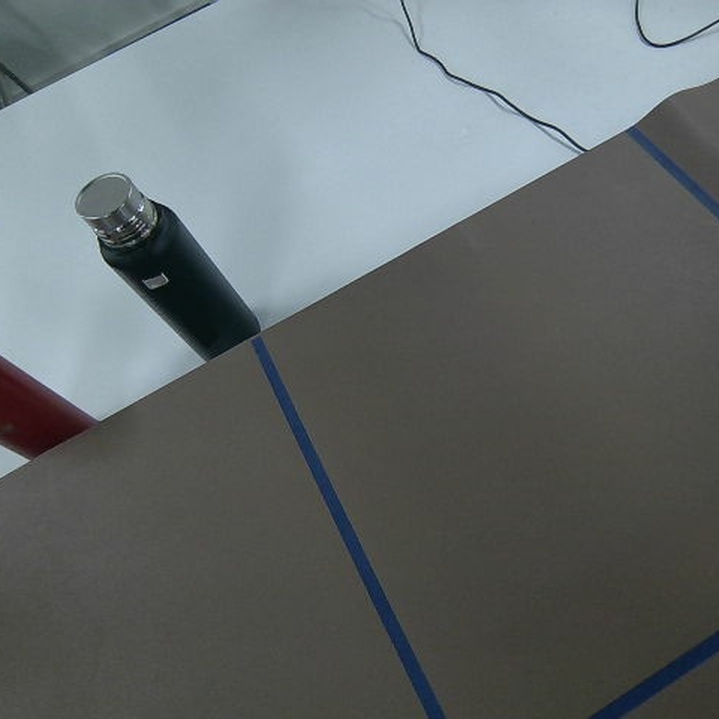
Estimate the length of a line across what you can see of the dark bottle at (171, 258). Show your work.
True span ≈ 6.6 cm
Opposite edges: (137, 293), (192, 238)
Span in the image = √((192 - 137)² + (293 - 238)²) = 78 px
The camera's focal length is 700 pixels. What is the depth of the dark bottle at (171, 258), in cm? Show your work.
Distance = focal length × true span / span in the image = 700 × 6.6 / 78 = 59.2 cm
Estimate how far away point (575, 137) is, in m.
0.812
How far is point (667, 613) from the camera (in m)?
0.458
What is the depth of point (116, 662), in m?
0.501
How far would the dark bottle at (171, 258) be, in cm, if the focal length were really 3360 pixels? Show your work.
Distance = focal length × true span / span in the image = 3360 × 6.6 / 78 = 284.3 cm
